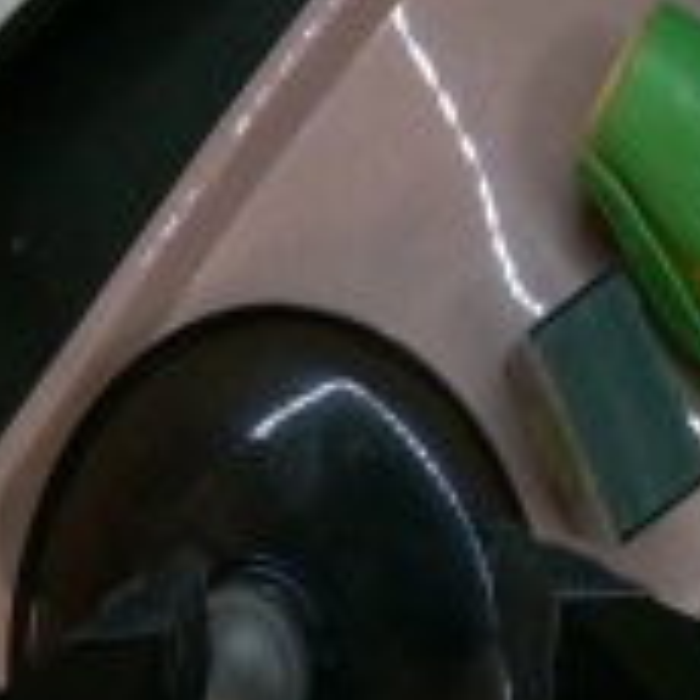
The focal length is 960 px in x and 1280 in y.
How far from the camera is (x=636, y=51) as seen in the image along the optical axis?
20.7cm

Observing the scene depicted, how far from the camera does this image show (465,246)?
0.795 ft

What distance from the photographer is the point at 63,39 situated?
0.26 m

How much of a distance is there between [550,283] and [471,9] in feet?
0.19

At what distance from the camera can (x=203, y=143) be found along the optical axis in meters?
0.26

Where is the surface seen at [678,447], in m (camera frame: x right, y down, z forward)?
(0.066, 0.015, 0.195)

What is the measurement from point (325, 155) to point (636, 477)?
10.0 centimetres

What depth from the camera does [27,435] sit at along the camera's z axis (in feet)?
0.77

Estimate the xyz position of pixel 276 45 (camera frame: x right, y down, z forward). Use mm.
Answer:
(-18, -56, 244)

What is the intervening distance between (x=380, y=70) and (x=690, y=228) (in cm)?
8.5

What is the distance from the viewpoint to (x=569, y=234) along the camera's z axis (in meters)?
0.24

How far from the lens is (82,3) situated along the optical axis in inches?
10.35

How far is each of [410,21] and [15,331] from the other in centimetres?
12.0

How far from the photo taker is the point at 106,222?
0.834 ft

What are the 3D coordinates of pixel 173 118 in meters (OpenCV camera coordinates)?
(-0.047, -0.045, 0.257)

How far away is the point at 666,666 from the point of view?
9.8 centimetres

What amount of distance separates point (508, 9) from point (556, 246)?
0.156 feet

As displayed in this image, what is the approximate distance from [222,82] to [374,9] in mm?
42
